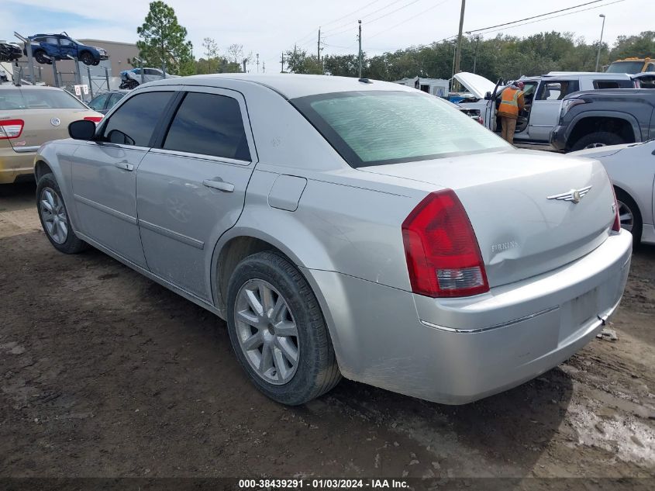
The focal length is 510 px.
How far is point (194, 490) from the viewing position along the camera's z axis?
2057 mm

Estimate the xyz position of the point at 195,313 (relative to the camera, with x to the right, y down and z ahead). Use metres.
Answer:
(-0.95, 0.49, 3.69)

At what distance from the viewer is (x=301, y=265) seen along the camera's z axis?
88.0 inches

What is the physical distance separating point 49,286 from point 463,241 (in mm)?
3616

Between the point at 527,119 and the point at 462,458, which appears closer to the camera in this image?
the point at 462,458

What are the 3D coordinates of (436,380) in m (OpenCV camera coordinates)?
(0.42, 0.52, 1.98)

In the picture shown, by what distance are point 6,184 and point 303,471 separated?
8.46 m

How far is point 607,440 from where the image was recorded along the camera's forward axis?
2.32 meters

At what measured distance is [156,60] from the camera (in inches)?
1770

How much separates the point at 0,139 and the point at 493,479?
7.17 m

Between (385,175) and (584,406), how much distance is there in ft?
5.18

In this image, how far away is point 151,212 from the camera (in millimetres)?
3221

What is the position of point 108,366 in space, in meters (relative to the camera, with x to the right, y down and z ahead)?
(-1.28, 0.71, 2.99)

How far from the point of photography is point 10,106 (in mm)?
7312

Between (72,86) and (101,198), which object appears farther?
(72,86)

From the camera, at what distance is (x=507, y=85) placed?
1202cm

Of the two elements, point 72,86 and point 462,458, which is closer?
point 462,458

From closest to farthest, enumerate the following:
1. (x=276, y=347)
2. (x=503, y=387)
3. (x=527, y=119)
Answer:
(x=503, y=387)
(x=276, y=347)
(x=527, y=119)

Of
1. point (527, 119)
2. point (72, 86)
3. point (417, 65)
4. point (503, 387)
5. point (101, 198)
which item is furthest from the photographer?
point (417, 65)

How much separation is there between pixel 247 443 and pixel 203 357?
2.89 ft

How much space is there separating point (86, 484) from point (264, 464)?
28.7 inches

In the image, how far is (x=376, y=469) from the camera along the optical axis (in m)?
2.14

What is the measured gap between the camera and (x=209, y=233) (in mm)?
2771
